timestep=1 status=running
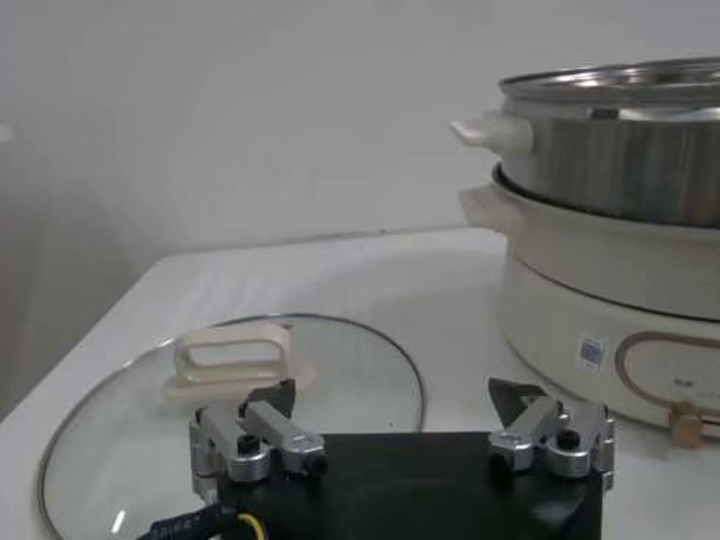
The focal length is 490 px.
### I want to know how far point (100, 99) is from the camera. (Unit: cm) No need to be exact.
66

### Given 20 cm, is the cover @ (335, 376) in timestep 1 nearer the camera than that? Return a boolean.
False

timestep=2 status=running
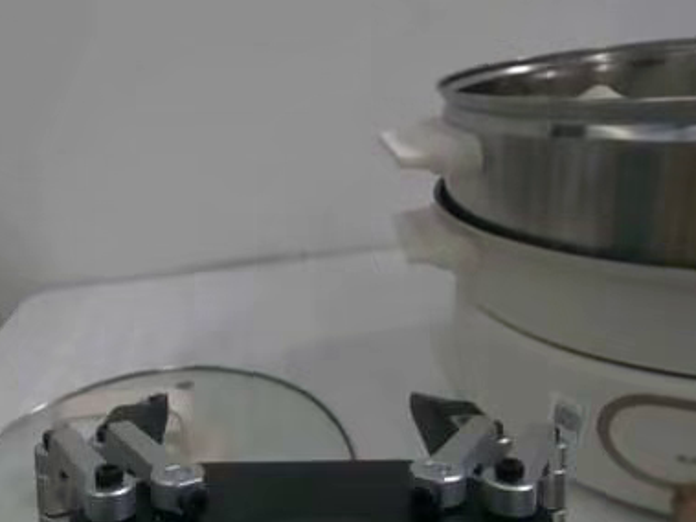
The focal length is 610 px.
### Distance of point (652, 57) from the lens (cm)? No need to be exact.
50

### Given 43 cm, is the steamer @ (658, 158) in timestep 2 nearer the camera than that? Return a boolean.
True

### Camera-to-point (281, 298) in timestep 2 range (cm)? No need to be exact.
64

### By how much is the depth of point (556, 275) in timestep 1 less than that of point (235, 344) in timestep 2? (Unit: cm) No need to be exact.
22

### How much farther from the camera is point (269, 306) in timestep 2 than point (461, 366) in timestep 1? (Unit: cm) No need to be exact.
21

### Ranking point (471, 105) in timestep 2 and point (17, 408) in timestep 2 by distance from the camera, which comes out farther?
point (17, 408) in timestep 2

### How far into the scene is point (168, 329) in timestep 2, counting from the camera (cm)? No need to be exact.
59

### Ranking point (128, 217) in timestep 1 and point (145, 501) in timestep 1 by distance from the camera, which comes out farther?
point (128, 217) in timestep 1

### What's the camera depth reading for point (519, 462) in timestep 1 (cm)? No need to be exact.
15

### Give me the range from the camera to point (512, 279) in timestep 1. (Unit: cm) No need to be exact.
38

